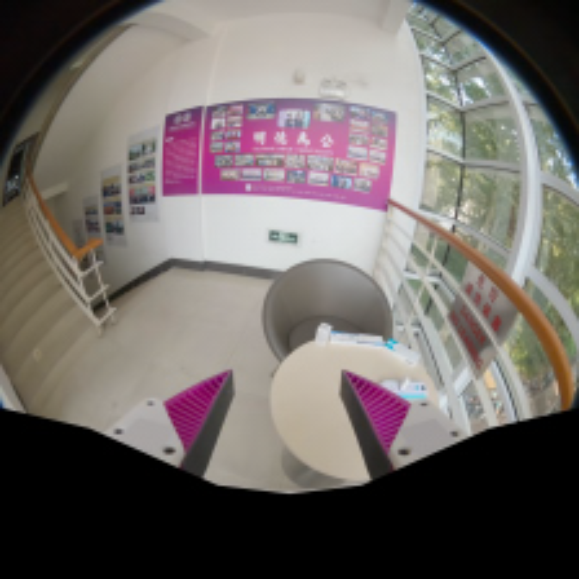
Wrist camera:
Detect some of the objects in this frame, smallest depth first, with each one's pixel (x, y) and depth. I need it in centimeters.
- white toothpaste box: [412, 391]; 62.2 cm
- gray tub chair: [308, 295]; 145.9 cm
- purple wall poster: [182, 130]; 201.4 cm
- purple wall poster: [298, 148]; 205.3 cm
- white photo poster: [143, 148]; 215.1 cm
- green exit sign: [277, 236]; 260.4 cm
- white photo poster: [115, 231]; 289.0 cm

